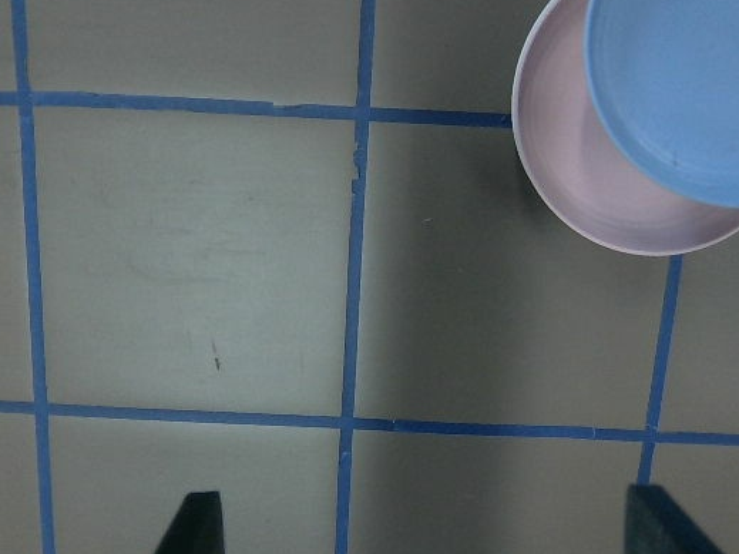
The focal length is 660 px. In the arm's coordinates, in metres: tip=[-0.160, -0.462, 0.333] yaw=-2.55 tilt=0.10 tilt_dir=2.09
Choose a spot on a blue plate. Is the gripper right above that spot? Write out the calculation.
Blue plate: at (704, 22)
Where the gripper would land: (388, 248)
Gap right in the image ≈ 0.197 m
Gap up in the image ≈ 0.154 m
Image right, in the arm's axes = (cos(yaw), sin(yaw)) = (cos(-2.55), sin(-2.55)) = (-0.830, -0.558)
Image up, in the arm's axes = (-sin(yaw), cos(yaw)) = (0.558, -0.830)
Move = gap right × image right + gap up × image up = 0.197 × (-0.830, -0.558) + 0.154 × (0.558, -0.830) = (-0.078, -0.238) m
Goal = tip + move = (-0.160, -0.462) + (-0.078, -0.238) = (-0.238, -0.700) m
Distance to move = √((-0.078)² + (-0.238)²) = 0.250 m
Lined up (within 0.02 m)? 0.250 ≥ 0.02, so no
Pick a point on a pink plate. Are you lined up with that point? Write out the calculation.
Pink plate: at (584, 178)
Where the gripper would land: (388, 248)
Gap right in the image ≈ 0.141 m
Gap up in the image ≈ 0.052 m
Image right, in the arm's axes = (cos(yaw), sin(yaw)) = (cos(-2.55), sin(-2.55)) = (-0.830, -0.558)
Image up, in the arm's axes = (-sin(yaw), cos(yaw)) = (0.558, -0.830)
Move = gap right × image right + gap up × image up = 0.141 × (-0.830, -0.558) + 0.052 × (0.558, -0.830) = (-0.088, -0.122) m
Goal = tip + move = (-0.160, -0.462) + (-0.088, -0.122) = (-0.248, -0.584) m
Distance to move = √((-0.088)² + (-0.122)²) = 0.150 m
Lined up (within 0.02 m)? 0.150 ≥ 0.02, so no
